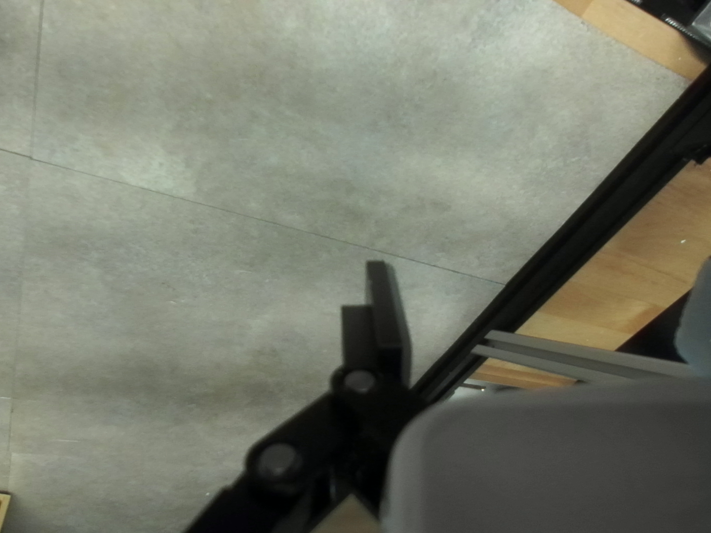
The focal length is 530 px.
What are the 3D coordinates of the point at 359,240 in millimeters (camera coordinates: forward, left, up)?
(335, -2, 17)

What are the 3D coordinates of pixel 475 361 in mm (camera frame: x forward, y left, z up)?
(417, -93, -74)

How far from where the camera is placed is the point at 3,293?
0.33m

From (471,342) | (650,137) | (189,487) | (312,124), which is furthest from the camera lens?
(189,487)

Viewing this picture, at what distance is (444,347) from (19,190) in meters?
0.31

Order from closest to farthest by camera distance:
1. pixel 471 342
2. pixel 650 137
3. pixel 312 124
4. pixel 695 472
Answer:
pixel 695 472 < pixel 312 124 < pixel 650 137 < pixel 471 342

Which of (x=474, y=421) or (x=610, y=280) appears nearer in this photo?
(x=474, y=421)

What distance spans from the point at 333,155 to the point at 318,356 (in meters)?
0.18

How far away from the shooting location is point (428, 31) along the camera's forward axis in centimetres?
24.9

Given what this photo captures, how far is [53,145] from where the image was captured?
263 millimetres

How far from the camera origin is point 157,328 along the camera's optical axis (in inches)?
14.44

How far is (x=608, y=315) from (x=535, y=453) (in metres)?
0.40

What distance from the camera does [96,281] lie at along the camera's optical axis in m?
0.33

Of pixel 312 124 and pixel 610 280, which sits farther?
pixel 610 280

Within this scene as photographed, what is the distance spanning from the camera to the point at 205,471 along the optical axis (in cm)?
52.1

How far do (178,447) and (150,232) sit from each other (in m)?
0.26

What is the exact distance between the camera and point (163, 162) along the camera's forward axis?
0.913 ft

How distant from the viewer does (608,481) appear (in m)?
0.07

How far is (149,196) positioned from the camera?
0.29 m

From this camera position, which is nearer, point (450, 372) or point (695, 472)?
point (695, 472)

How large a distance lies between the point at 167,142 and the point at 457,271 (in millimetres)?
203

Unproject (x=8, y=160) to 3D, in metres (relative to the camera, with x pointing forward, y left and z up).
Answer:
(0.265, 0.174, 0.053)
